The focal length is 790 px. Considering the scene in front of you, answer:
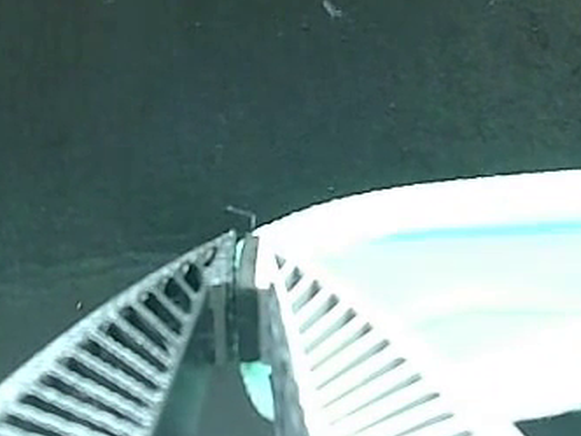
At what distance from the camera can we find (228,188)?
28.1cm

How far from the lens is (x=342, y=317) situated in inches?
4.47

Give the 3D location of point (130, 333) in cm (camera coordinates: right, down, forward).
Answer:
(-2.2, 1.5, 10.9)

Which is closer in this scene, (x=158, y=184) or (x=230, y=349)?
(x=230, y=349)

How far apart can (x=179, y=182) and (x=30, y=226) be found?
57 millimetres

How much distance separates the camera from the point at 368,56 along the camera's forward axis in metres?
0.270

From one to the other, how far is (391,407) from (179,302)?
0.135 feet

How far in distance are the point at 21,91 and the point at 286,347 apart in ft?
0.689

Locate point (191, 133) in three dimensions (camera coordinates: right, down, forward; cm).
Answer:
(-3.5, -3.0, 28.0)

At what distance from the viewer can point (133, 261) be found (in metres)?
0.286

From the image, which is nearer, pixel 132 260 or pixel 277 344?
pixel 277 344

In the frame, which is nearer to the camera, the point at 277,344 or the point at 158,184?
the point at 277,344

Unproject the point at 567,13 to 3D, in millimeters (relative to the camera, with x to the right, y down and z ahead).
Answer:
(94, -69, 260)

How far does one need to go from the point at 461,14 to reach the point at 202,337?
0.183 m

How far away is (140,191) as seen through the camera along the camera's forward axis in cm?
28.4

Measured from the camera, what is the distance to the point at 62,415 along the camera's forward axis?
9.6 cm

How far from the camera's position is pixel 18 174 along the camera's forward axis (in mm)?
289

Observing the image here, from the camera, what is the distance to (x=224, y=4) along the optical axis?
27.3 centimetres

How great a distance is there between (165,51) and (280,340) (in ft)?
0.609

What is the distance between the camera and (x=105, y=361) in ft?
0.345

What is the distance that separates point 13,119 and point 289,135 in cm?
10.1
